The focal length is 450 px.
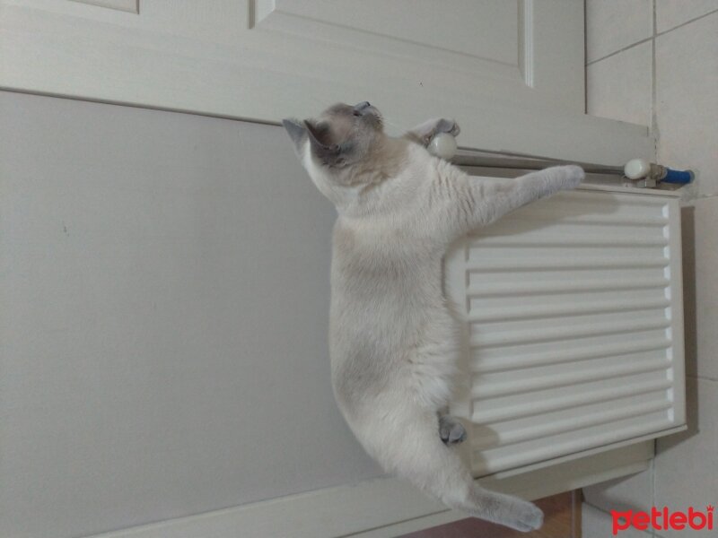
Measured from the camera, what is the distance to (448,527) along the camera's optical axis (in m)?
0.87

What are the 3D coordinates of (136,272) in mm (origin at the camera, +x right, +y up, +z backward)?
(-274, -4, -558)

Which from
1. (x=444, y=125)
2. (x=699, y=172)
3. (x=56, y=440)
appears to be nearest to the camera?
(x=56, y=440)

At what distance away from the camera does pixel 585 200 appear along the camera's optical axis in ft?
2.14

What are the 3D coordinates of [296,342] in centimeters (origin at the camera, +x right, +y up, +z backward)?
(-9, -10, -64)

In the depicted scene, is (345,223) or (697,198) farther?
(697,198)

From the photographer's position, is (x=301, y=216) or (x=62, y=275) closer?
(x=62, y=275)

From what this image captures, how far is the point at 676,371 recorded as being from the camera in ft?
2.40

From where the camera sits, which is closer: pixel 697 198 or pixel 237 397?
pixel 237 397

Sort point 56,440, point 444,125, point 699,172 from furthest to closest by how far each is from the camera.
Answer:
point 699,172 → point 444,125 → point 56,440

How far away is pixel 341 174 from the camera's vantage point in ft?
1.87

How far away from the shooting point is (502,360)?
601 millimetres

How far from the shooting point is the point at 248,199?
24.2 inches

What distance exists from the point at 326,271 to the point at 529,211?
0.30 metres

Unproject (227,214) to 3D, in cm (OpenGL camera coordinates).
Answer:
(-18, 7, -60)

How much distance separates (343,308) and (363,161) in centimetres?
19

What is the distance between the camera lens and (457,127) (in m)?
0.65

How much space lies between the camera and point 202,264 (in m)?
0.59

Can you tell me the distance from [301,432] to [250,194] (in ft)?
1.10

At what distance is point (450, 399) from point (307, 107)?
44 cm

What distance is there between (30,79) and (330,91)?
0.36m

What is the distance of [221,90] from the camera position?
589 mm

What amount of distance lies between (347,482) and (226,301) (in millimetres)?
313
